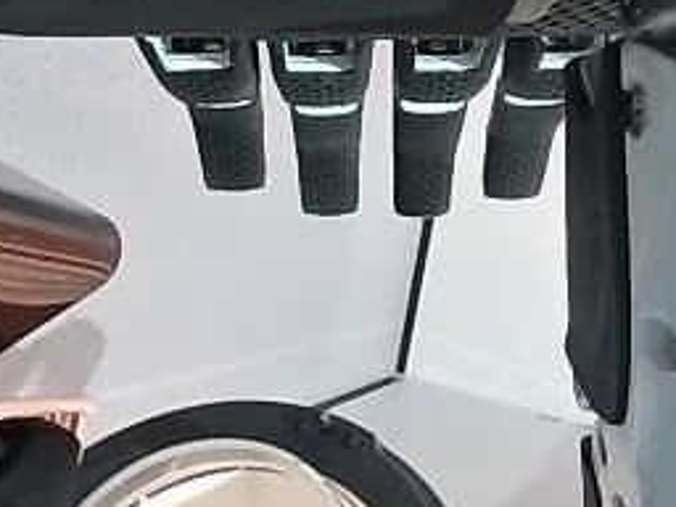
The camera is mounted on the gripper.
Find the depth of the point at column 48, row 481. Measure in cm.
Approx. 47.3 cm
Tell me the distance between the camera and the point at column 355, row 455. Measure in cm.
Approx. 74.1 cm
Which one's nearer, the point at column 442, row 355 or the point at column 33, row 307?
The point at column 33, row 307
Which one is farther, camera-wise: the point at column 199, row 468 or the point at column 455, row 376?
The point at column 455, row 376
